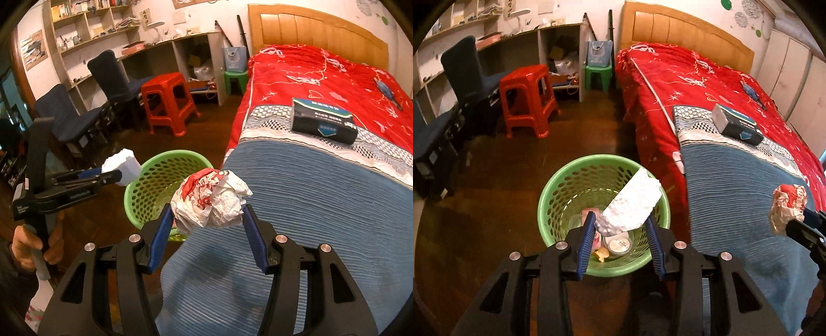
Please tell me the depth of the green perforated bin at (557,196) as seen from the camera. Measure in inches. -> Maybe 13.9 inches.
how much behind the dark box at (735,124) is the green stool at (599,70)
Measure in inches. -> About 38.2 inches further away.
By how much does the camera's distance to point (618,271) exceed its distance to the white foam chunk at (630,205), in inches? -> The gap is 5.1 inches.
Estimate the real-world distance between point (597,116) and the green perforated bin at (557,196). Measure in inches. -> Just about 39.1 inches.
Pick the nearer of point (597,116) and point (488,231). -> Point (488,231) is nearer.
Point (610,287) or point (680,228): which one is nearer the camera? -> Point (680,228) is closer.
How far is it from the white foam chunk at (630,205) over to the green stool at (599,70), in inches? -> Roughly 62.4 inches.
